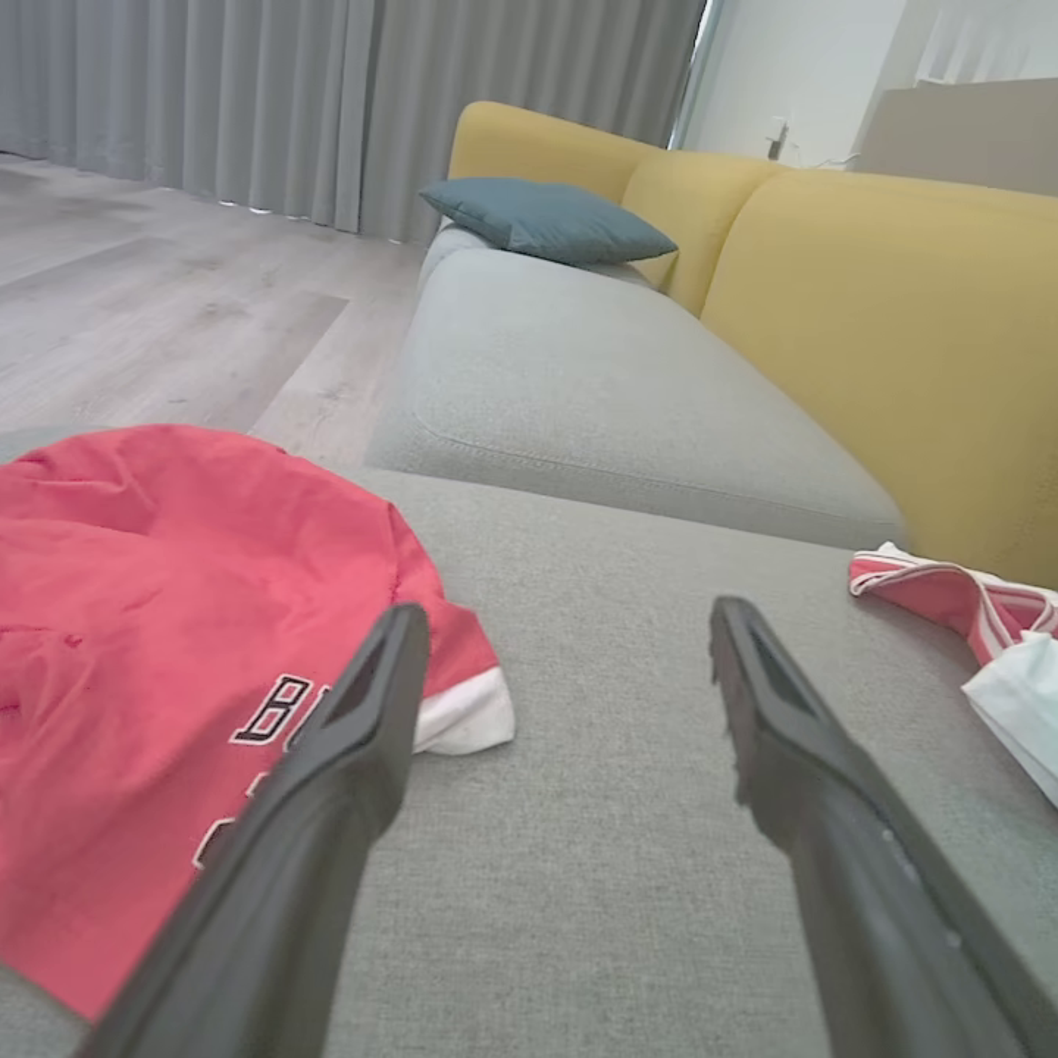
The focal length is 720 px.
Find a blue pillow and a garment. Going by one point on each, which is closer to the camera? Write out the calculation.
Blue pillow: pixel (547, 222), depth ≈ 160.0 cm
Garment: pixel (25, 648), depth ≈ 20.7 cm
Depths: 20.7 < 160.0
Answer: garment
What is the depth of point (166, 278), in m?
2.01
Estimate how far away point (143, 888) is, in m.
0.18
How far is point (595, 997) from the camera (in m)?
0.20
